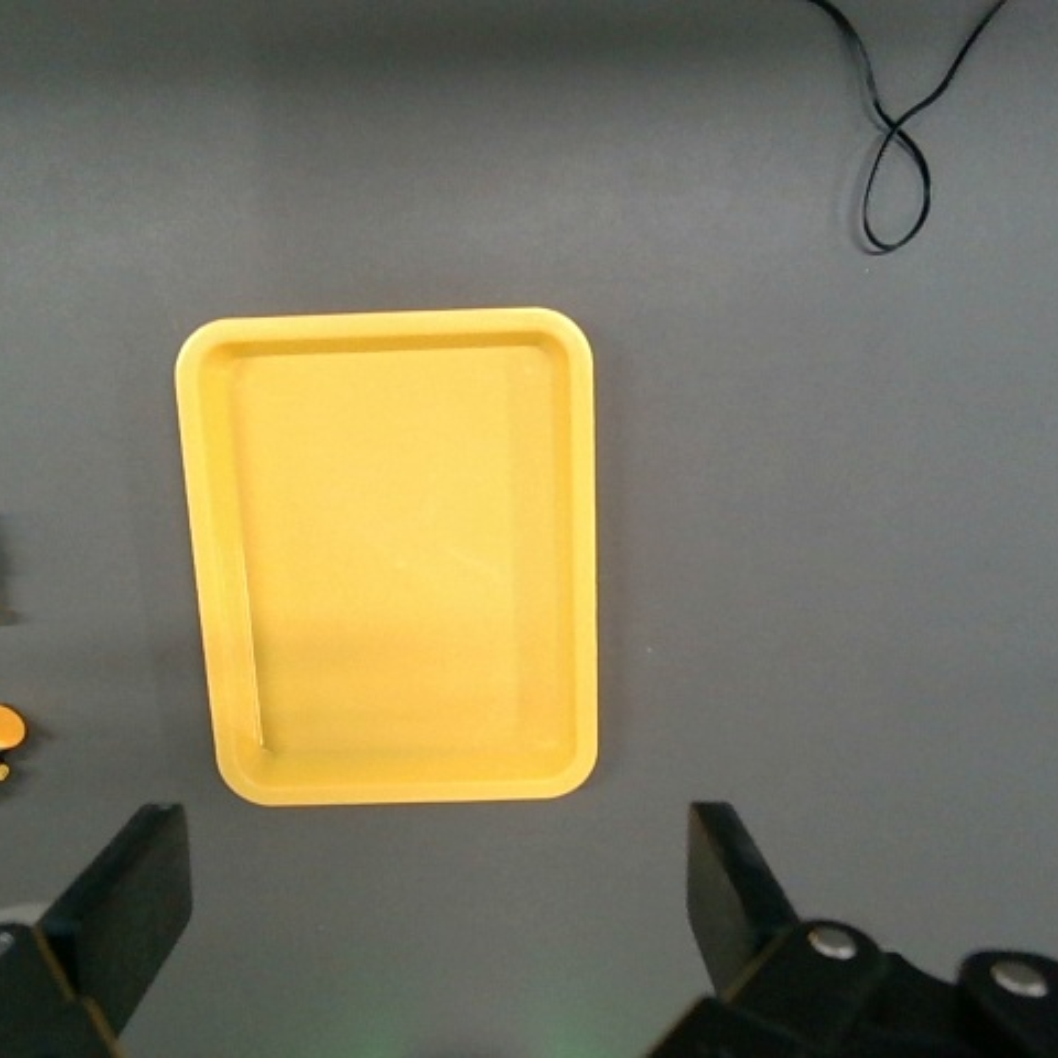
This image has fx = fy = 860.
Teleop here, how wide is the yellow tray so I can set the jaws?
Options: 26.4 cm | 18.5 cm | 37.6 cm
26.4 cm
How far is the yellow tray from me, looking through this camera?
Options: 57.8 cm | 28.3 cm | 118.2 cm
57.8 cm
